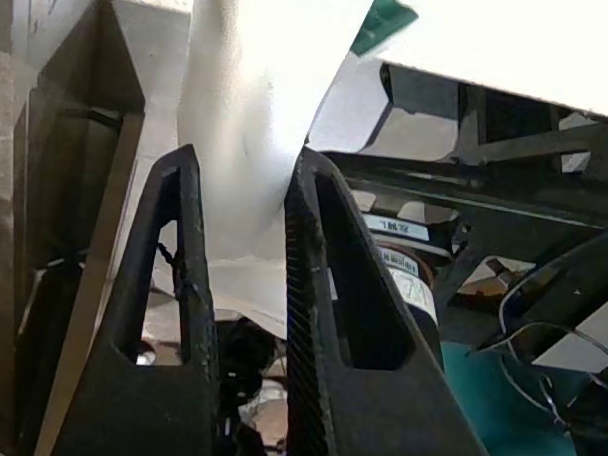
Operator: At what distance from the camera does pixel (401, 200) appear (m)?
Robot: 0.383 m
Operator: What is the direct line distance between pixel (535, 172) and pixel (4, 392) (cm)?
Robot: 81.4 cm
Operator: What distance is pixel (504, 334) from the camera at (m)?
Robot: 0.478 m
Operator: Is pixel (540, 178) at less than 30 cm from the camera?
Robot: no
